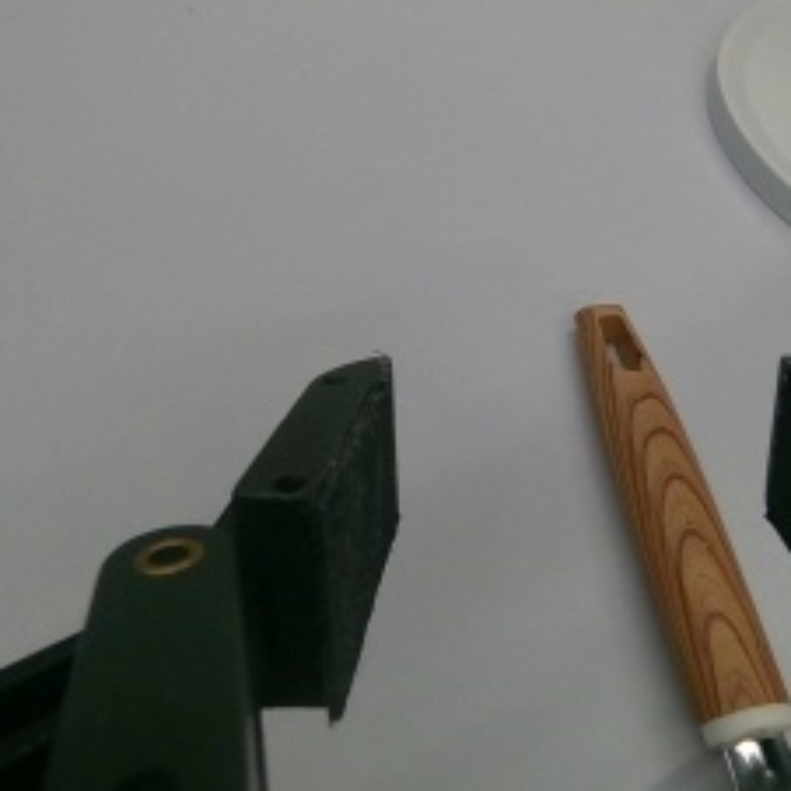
open gripper how much for the wooden handle?

0.8 in.

Tell me the actual length of the wooden handle.

4.6 in.

how far away is the wooden handle from the camera in this shot

6.5 in.

